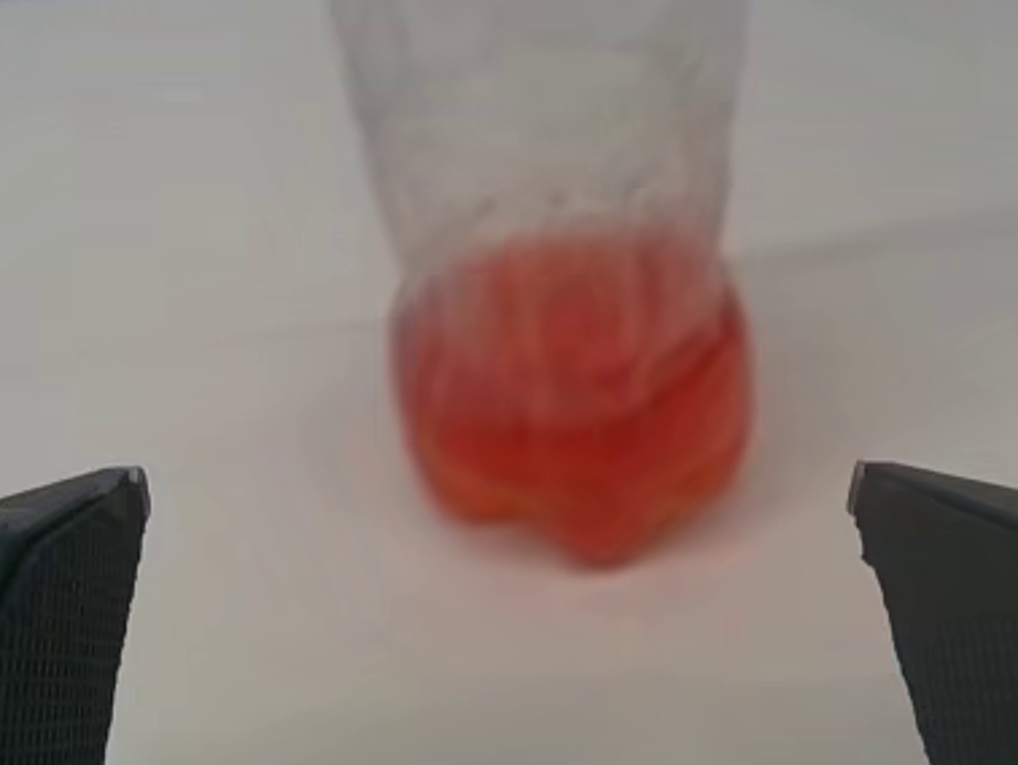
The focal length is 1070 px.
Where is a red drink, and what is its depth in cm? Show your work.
Position in the image: (539, 410)
Opposite edges: (404, 424), (751, 374)
Apparent size = √((751 - 404)² + (424 - 374)²) = 351 px
Real size ≈ 6.1 cm
Depth = focal length × real size / apparent size = 1070 × 6.1 / 351 = 18.6 cm
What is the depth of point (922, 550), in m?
0.091
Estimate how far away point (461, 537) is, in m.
0.199
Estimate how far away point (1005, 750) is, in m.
0.077
